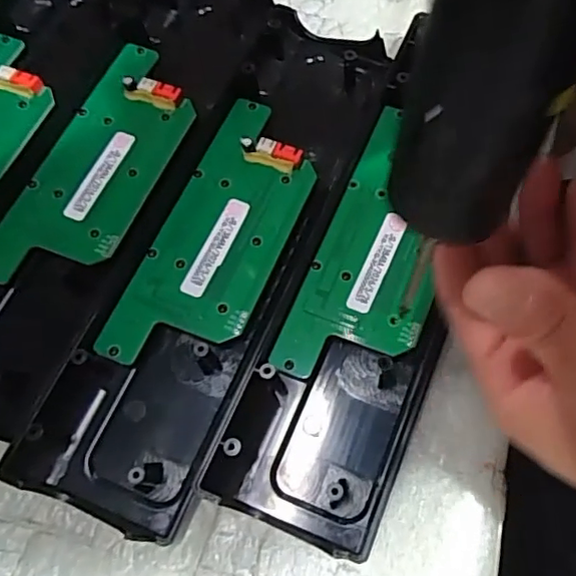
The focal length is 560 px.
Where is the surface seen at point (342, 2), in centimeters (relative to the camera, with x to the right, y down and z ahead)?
(3.1, -16.1, 31.5)

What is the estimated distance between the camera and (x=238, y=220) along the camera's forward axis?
0.846 feet

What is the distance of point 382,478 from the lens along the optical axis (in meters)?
0.22

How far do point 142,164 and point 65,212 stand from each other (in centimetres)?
4.1

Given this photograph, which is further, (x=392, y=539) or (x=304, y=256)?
(x=304, y=256)

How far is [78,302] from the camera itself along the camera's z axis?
25.0 cm

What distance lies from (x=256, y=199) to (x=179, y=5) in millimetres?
131

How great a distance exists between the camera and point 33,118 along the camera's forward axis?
0.29 metres

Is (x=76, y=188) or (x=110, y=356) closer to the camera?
(x=110, y=356)

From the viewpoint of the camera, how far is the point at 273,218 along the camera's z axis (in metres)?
0.26

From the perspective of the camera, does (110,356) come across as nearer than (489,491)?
No

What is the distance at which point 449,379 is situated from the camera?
0.773 ft

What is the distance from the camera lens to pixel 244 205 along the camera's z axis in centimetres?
26.0

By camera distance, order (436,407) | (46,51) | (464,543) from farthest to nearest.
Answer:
(46,51) > (436,407) > (464,543)

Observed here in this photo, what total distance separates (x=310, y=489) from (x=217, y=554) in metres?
0.04

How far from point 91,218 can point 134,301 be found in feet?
0.16

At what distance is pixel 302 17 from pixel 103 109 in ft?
0.39

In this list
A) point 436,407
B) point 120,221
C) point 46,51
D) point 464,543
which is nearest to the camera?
point 464,543

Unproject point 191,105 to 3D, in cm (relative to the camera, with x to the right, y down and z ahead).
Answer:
(-4.6, -9.0, 28.5)

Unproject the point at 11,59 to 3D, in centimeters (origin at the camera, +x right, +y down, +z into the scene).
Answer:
(-14.1, -11.8, 30.8)

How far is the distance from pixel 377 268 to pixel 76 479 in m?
0.15

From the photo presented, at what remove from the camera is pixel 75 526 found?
0.749 feet

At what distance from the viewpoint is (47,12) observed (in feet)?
1.06
